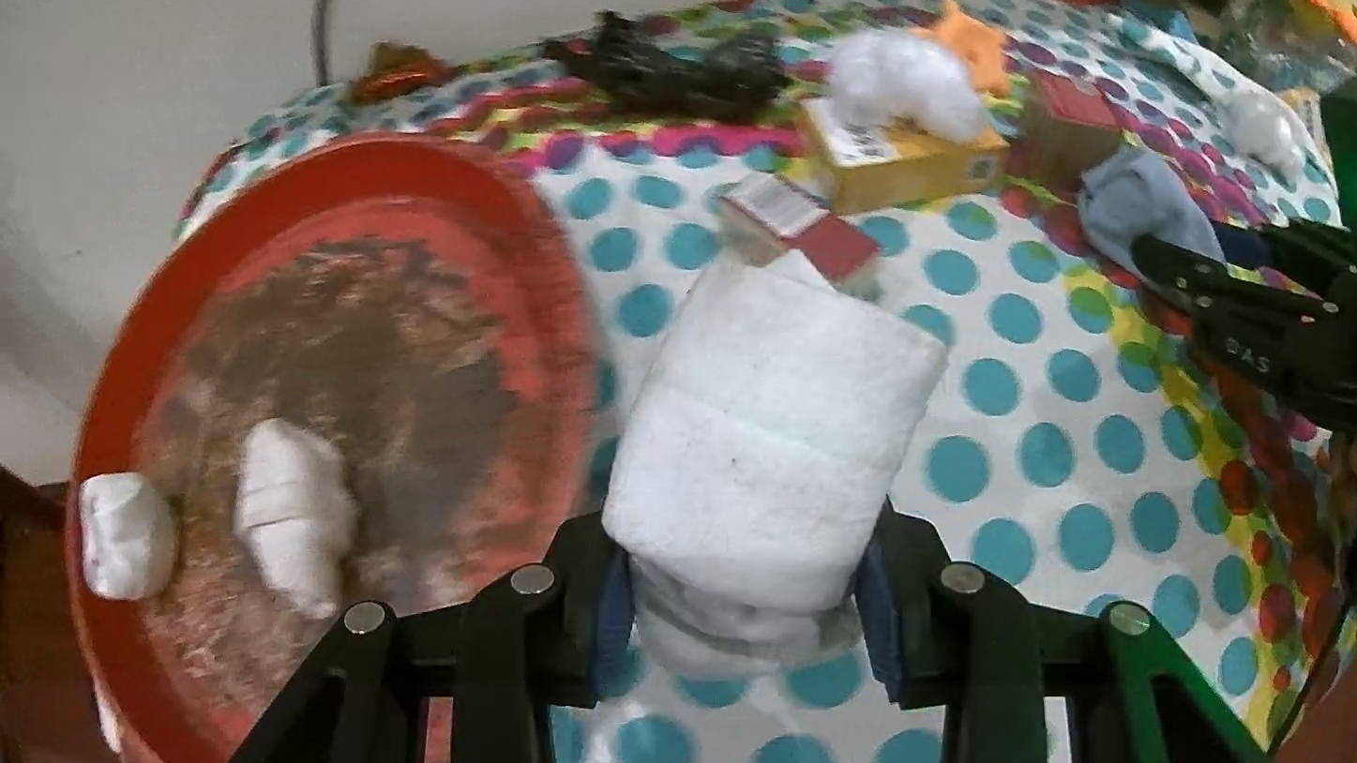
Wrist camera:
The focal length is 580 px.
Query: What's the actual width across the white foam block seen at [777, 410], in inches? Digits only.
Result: 1.7
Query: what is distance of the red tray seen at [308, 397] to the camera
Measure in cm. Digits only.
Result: 20.3
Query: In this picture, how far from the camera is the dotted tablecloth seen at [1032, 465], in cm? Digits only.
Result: 18.4
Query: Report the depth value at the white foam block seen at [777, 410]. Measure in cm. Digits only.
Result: 8.3
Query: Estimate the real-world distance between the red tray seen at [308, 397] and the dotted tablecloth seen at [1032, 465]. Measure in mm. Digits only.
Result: 300
